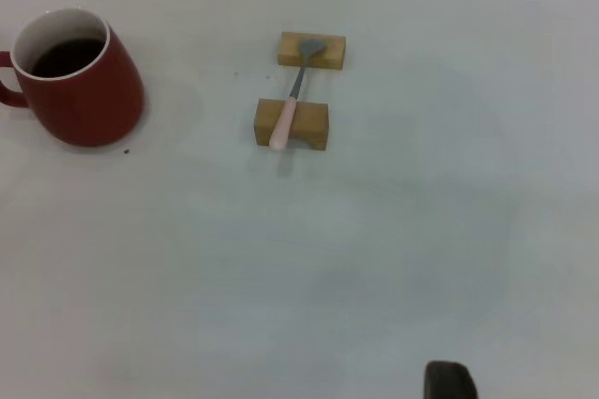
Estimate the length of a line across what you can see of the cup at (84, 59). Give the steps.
Actual span ≈ 10.0 cm
Opposite edges: (42, 123), (108, 25)
Span in pixels = √((108 - 42)² + (123 - 25)²) = 118 px
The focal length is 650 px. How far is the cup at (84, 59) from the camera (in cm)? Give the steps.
Distance from the camera = focal length · actual span / span in pixels = 650 · 10.0 / 118 = 55.1 cm
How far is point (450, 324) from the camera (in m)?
0.49
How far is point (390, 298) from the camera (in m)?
0.50
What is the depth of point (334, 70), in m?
0.61
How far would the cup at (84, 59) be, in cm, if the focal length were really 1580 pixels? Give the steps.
Distance from the camera = focal length · actual span / span in pixels = 1580 · 10.0 / 118 = 133.9 cm
